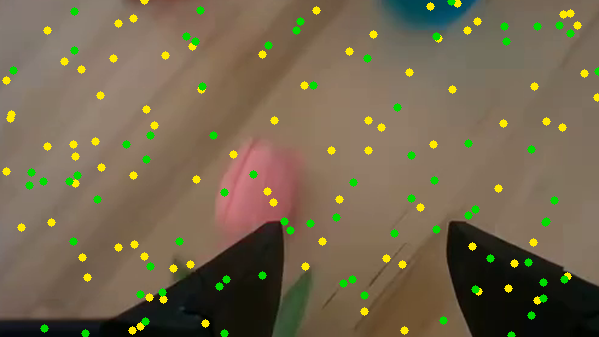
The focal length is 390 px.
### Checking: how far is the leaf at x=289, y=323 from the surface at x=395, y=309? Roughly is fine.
49 mm.

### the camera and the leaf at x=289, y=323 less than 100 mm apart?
No.

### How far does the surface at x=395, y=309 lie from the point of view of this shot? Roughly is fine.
173 mm.

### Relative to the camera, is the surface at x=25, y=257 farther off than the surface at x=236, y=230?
Yes.

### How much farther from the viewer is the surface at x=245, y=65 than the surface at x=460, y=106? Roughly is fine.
31 mm.

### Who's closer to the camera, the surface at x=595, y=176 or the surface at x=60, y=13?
The surface at x=595, y=176.

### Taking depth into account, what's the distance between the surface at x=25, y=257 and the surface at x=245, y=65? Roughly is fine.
155 mm.

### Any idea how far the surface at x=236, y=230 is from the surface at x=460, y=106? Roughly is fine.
126 mm.

